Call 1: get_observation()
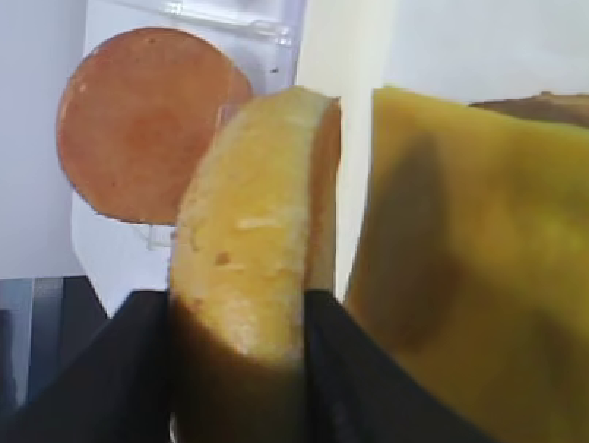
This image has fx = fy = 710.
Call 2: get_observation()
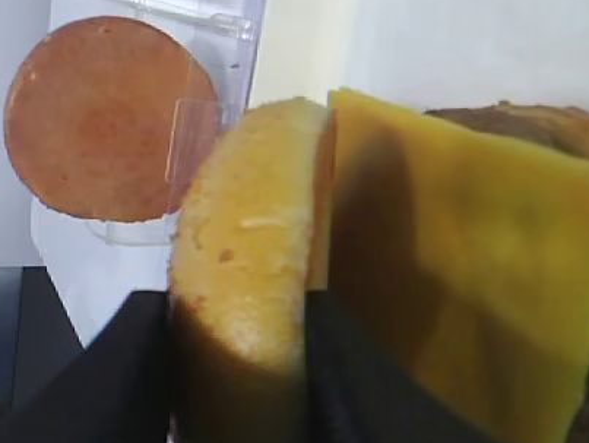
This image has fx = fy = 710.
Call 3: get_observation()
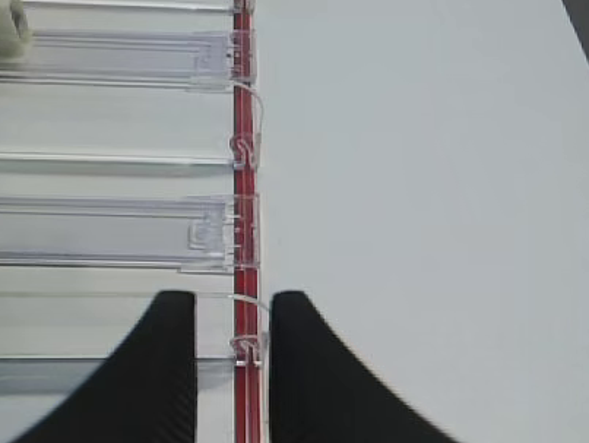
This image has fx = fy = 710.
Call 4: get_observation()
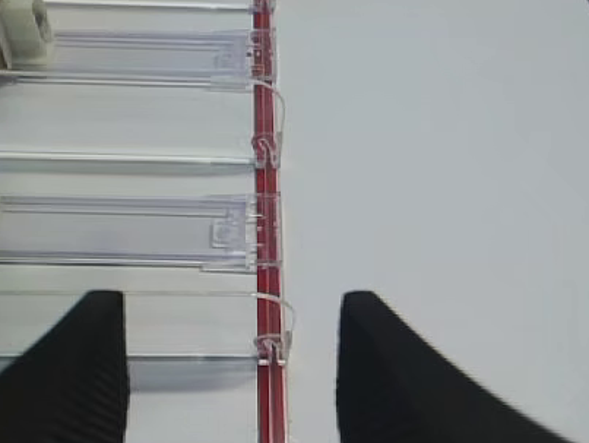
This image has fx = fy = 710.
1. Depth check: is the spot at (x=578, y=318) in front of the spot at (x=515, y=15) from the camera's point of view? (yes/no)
Yes
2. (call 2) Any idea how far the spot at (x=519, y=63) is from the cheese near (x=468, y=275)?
About 7.0 centimetres, straight-line.
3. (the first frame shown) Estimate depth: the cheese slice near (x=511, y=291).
The cheese slice near (x=511, y=291) sits about 15.7 centimetres away.
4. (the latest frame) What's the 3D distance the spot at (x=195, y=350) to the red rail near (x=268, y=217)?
About 7.5 centimetres, straight-line.
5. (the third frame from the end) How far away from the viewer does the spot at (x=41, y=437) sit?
The spot at (x=41, y=437) sits about 7.3 centimetres away.
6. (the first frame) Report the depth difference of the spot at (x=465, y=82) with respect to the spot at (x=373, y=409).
It's 14.5 centimetres deeper.
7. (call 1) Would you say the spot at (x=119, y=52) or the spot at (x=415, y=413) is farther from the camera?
The spot at (x=119, y=52) is further away.
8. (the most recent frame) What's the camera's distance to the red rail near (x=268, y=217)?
34.0 centimetres, roughly.
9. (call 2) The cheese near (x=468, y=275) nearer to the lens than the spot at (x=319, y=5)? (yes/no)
Yes
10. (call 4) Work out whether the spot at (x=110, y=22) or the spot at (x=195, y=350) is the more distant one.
That's the spot at (x=110, y=22).
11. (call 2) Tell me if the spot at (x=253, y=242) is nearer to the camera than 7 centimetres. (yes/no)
No
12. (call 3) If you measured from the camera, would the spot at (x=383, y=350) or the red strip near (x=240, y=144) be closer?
The spot at (x=383, y=350), it seems.
